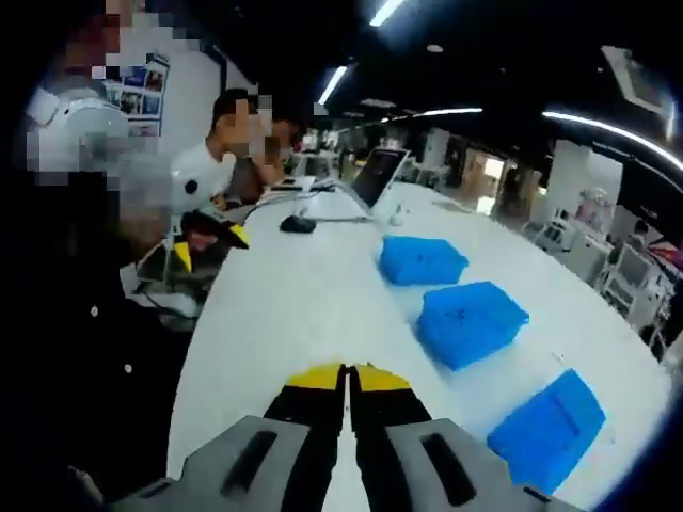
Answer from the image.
(1) Report the depth value at pixel (207, 416). [millimeters] Format: JSON
Solution: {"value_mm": 161}
(2) Determine whether pixel (412, 239) or pixel (355, 171) is closer to the camera. Format: JSON
Solution: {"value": "pixel (412, 239)"}
(3) Estimate how far from the lens pixel (245, 292) is. [millimeters] Format: JSON
Solution: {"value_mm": 357}
(4) In this image, is pixel (201, 232) over 100 mm away from the camera? Format: JSON
Solution: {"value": true}
(5) Report the depth value at pixel (184, 408). [millimeters] Format: JSON
Solution: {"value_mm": 159}
(6) Estimate how far from the lens pixel (310, 212) is. [millimeters] Format: JSON
Solution: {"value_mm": 748}
(7) Tell me how far it is between pixel (207, 416) and pixel (355, 171). [millimeters] Format: JSON
Solution: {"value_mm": 1275}
